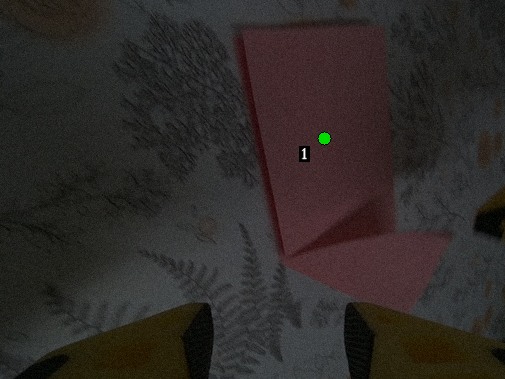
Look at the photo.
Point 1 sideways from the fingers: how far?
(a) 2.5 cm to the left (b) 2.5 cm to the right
b
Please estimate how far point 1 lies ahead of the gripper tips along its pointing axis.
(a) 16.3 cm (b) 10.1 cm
b
